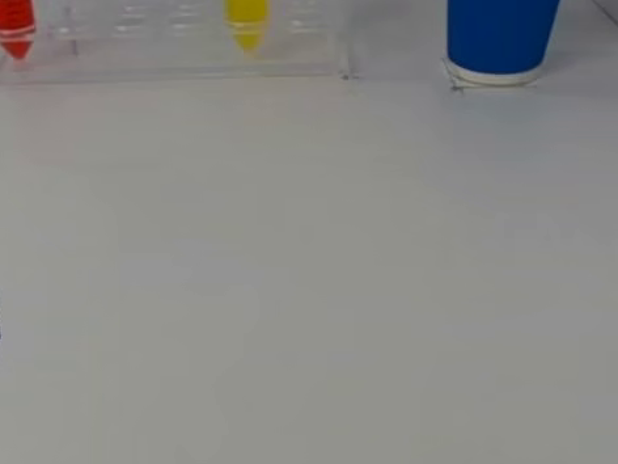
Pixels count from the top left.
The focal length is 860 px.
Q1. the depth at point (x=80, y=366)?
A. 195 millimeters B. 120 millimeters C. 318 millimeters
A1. C. 318 millimeters

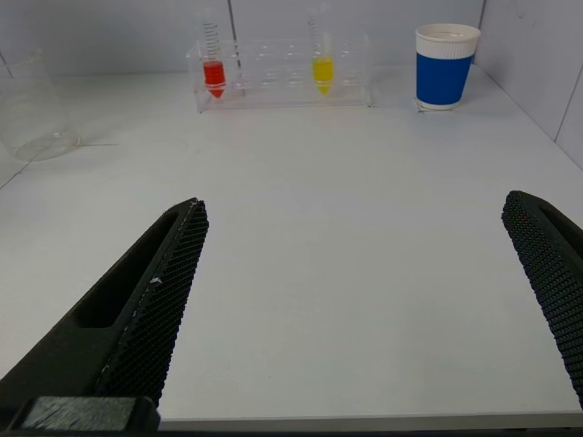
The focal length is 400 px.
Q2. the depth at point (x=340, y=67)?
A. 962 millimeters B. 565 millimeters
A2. B. 565 millimeters

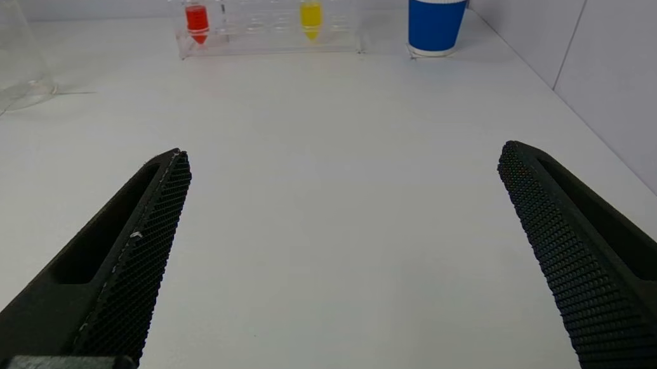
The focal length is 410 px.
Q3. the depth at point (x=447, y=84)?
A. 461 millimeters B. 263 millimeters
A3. A. 461 millimeters

